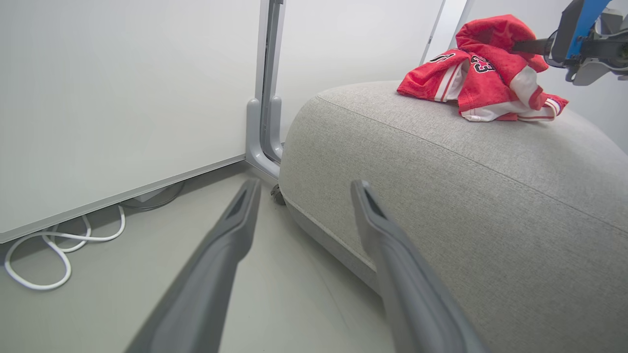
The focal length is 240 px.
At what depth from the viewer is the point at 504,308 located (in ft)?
0.847

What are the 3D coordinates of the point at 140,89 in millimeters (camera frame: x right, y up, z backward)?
(-316, 145, -421)

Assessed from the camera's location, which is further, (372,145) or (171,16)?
(171,16)

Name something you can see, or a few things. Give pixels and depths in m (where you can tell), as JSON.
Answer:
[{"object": "white cable", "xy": [59, 240]}, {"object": "white panel wall", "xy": [122, 97], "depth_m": 0.405}, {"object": "grey post", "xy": [267, 97], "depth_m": 0.666}]

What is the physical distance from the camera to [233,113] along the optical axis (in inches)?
23.65

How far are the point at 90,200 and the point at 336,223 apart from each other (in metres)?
0.469

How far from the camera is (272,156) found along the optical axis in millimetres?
736

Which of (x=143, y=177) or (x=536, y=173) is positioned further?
(x=143, y=177)

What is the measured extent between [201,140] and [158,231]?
0.222 m

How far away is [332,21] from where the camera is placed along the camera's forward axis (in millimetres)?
699

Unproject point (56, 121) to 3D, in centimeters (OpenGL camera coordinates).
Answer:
(-40.3, 7.6, -34.9)

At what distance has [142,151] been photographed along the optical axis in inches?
18.58

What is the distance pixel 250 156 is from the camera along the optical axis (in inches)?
27.47

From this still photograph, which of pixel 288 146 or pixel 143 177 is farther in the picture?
pixel 143 177

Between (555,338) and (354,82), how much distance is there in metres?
0.903

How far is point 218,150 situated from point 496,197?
58.1cm

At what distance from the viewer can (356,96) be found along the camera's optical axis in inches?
15.49

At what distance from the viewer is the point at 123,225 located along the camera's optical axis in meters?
0.500
